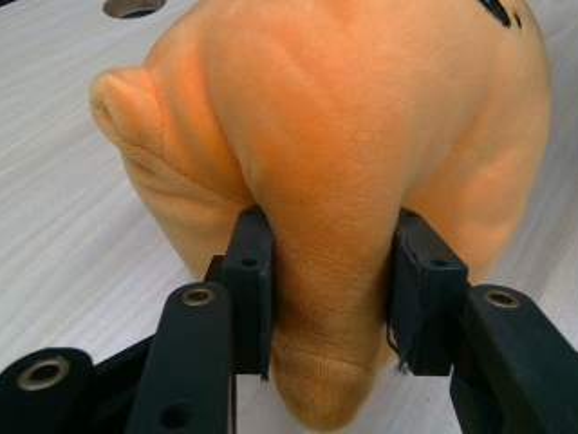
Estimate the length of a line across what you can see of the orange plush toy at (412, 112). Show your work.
True span ≈ 11.9 cm
Edge pixels: (191, 270), (537, 24)
Span in the image = √((537 - 191)² + (270 - 24)²) = 425 px
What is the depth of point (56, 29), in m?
0.290
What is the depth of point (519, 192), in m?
0.104
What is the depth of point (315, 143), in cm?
7.6
